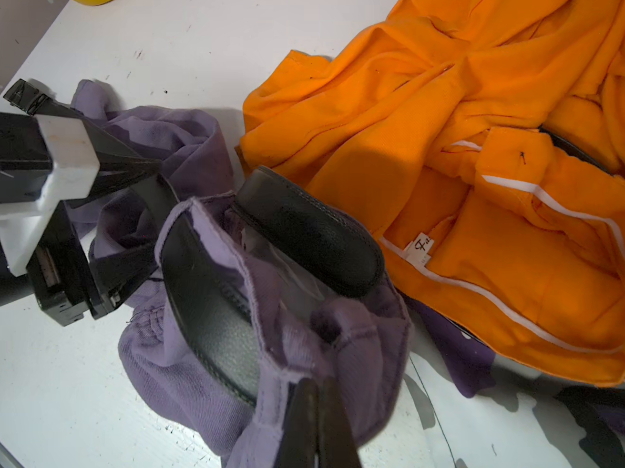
What distance is point [436, 368] from the camera at?

Approx. 11 inches.

What distance is point [445, 240] from the camera at?

Approx. 13 inches.

What distance is point [468, 355] from the camera at?

Approx. 12 inches.

What distance is point [419, 264] from the camera at?

Approx. 13 inches.

